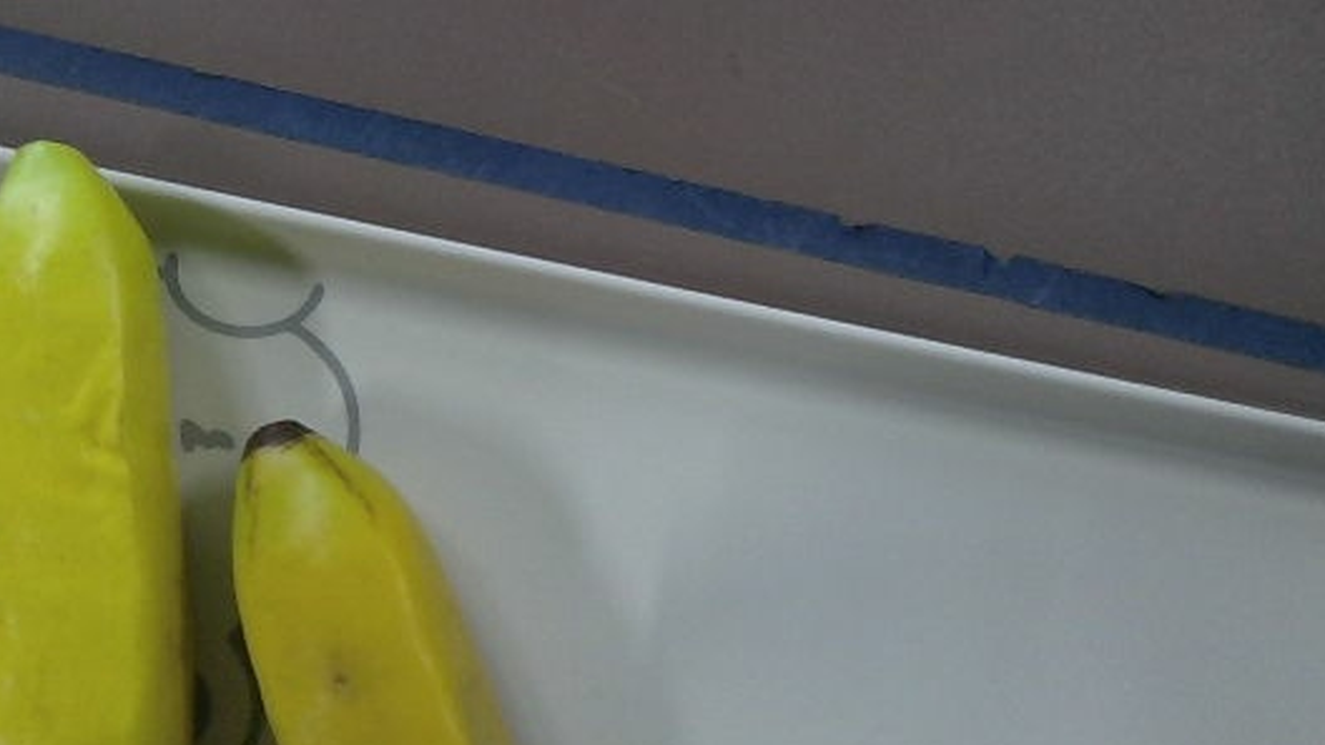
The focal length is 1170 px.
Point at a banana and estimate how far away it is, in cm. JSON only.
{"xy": [395, 741], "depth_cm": 17.9}
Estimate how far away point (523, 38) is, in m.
0.24
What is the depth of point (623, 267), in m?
0.23
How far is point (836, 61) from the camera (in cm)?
24.5
